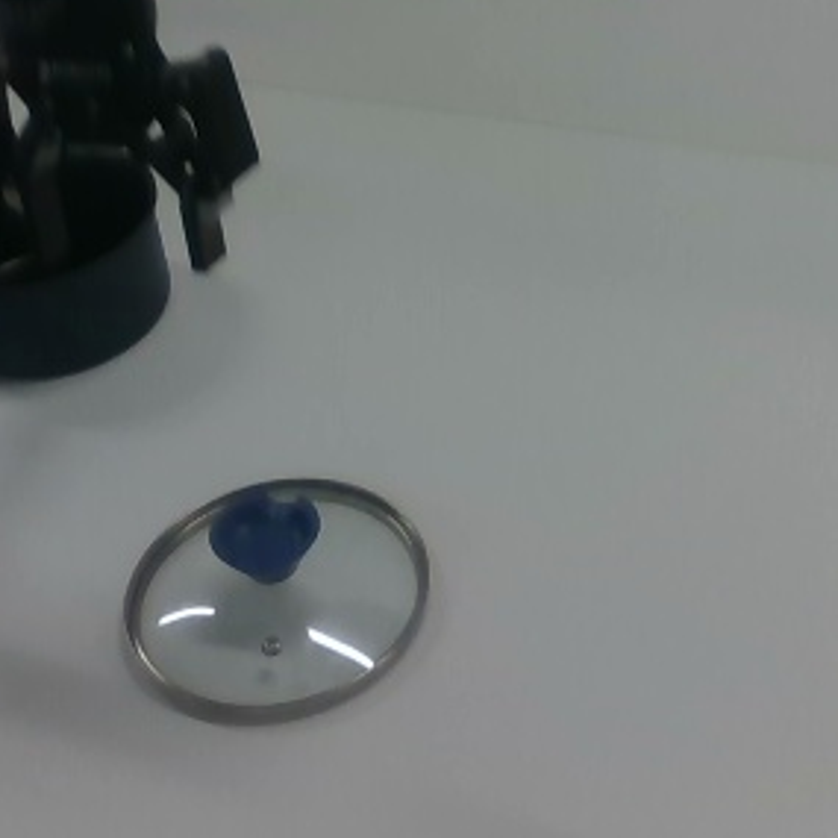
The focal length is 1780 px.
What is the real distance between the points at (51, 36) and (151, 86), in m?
0.051
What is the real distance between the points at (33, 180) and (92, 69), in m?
0.084
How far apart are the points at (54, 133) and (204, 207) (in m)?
0.081
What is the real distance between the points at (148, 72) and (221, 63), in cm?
3.3
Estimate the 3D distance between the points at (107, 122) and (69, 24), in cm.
5.3
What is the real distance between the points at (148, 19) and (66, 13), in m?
0.042
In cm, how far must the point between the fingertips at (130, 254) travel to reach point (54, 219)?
4.6
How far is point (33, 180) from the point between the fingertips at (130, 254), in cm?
5.9
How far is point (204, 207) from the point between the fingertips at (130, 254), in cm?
6.2
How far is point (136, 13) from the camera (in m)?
0.791
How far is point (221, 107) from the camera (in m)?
0.795
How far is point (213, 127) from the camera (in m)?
0.789
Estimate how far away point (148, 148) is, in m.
0.803
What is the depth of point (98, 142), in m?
0.823
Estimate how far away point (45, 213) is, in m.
0.870
